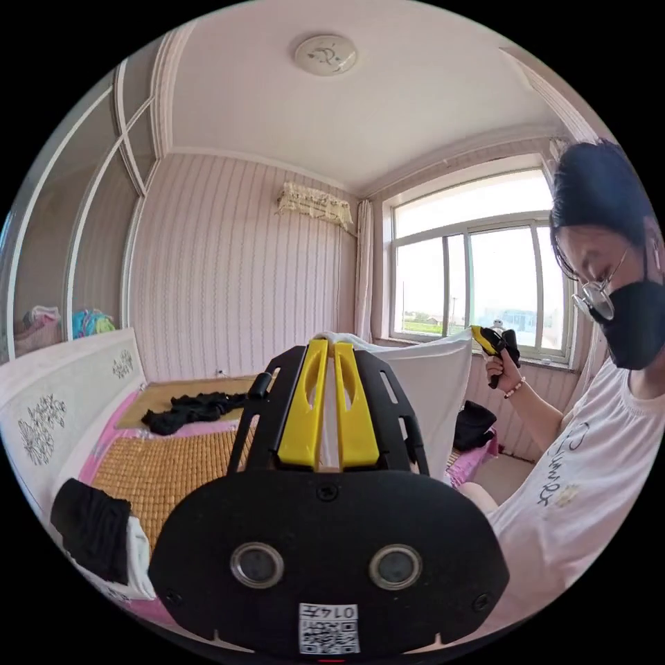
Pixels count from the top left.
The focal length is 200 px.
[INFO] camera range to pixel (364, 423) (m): 0.07
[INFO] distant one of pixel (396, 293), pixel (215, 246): pixel (396, 293)
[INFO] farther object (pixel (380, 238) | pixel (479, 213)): pixel (380, 238)
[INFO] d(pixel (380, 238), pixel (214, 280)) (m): 2.16
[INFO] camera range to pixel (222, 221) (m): 1.63
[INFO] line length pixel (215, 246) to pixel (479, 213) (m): 2.86
